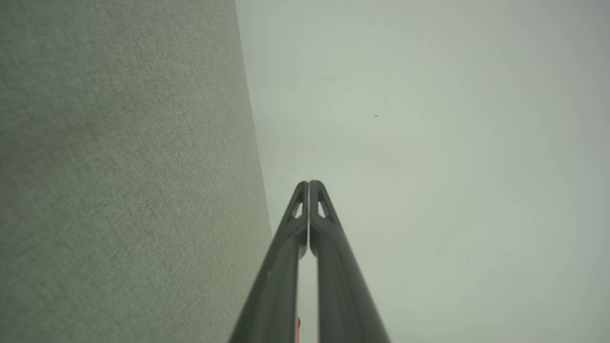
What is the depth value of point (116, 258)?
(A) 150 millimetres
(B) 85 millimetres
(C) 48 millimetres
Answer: (A) 150 millimetres
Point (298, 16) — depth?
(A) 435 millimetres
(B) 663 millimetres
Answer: (A) 435 millimetres
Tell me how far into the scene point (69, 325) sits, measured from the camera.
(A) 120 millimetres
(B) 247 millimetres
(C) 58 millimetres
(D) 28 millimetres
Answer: (A) 120 millimetres
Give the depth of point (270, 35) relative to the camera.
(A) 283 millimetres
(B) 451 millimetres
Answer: (B) 451 millimetres
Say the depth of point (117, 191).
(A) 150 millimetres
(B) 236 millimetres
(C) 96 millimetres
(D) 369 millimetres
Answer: (A) 150 millimetres
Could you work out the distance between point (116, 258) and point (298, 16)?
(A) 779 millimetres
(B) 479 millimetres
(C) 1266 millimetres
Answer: (B) 479 millimetres
